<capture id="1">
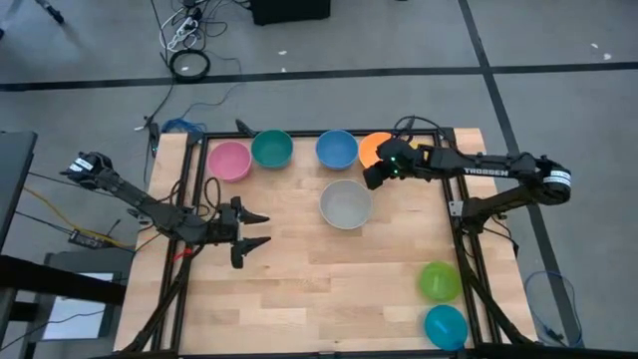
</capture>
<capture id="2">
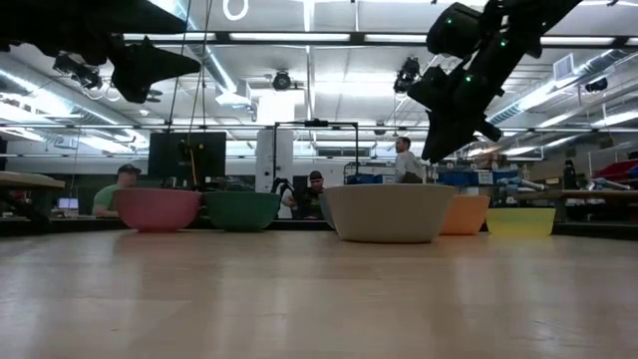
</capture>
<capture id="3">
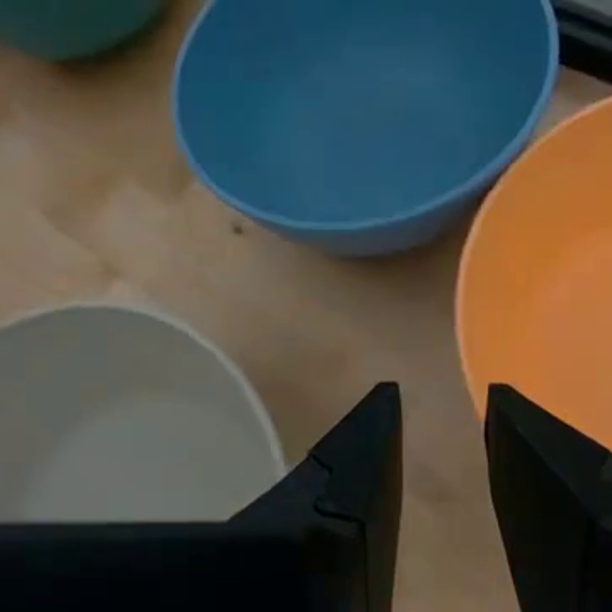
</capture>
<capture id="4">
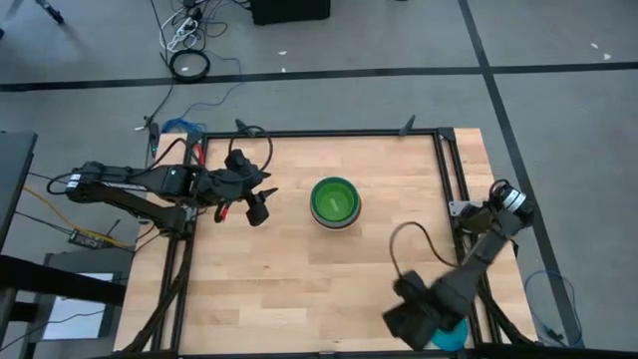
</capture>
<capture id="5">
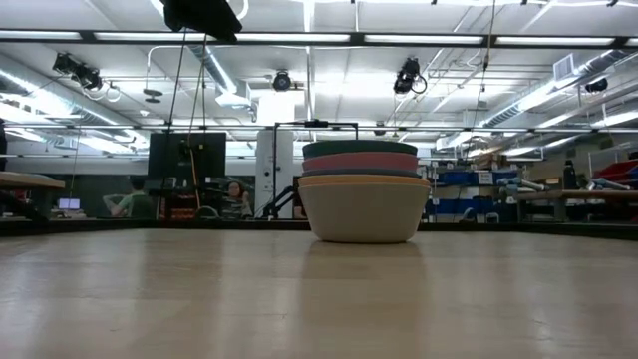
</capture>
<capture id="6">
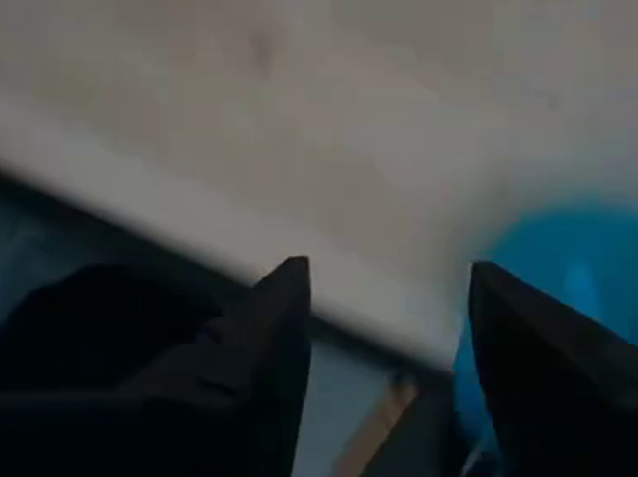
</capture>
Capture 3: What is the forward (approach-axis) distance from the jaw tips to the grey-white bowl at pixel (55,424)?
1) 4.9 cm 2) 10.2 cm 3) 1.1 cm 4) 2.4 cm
2) 10.2 cm
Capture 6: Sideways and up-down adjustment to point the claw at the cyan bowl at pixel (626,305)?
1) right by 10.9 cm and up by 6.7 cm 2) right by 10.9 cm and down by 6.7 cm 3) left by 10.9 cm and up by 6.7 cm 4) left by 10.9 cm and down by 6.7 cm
2) right by 10.9 cm and down by 6.7 cm
